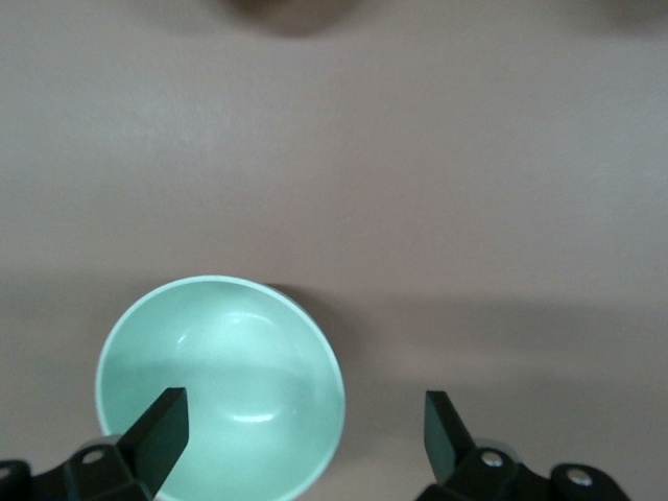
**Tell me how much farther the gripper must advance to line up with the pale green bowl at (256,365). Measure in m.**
About 0.098 m

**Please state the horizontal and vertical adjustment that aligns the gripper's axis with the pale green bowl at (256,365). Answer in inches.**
1.6 in left, 1.0 in down

